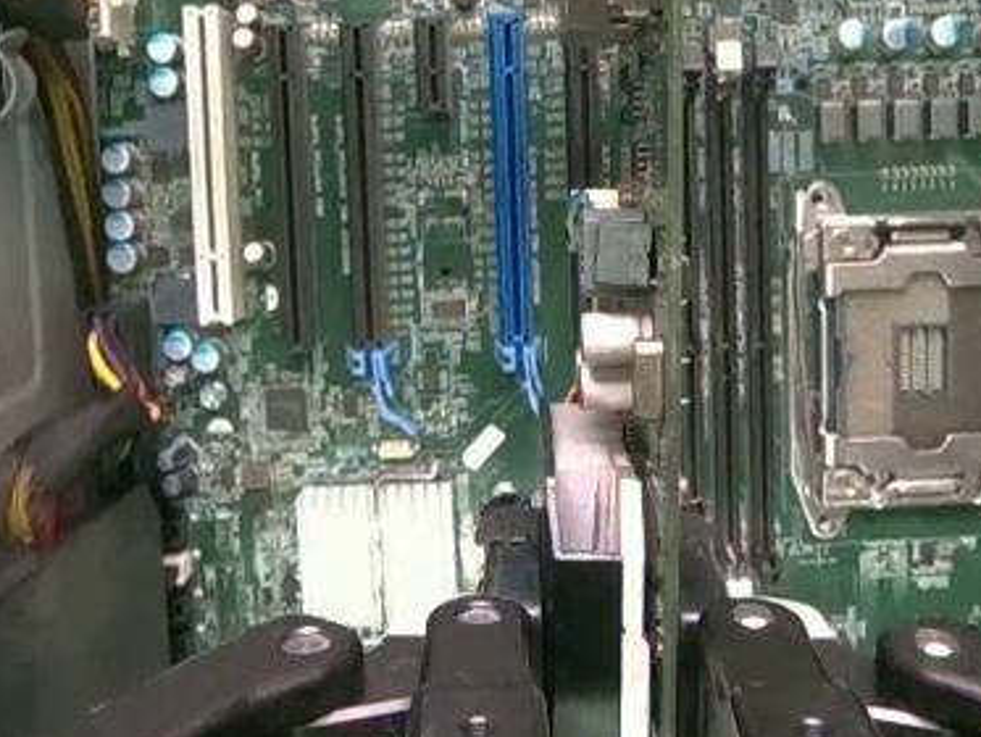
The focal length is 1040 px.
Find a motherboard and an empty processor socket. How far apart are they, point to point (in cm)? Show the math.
Motherboard: pixel (408, 146), depth: about 29.0 cm
Empty processor socket: pixel (919, 356), depth: about 29.5 cm
Offset across the image: about 15.7 cm
Depth offset = 29.5 - 29.0 = 0.5 cm
Total distance = sqrt(offset across the image^2 + depth offset^2) = sqrt(15.7^2 + 0.5^2) = 15.7 cm
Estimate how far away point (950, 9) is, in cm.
29.1
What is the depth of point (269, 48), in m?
0.29
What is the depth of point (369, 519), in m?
0.29
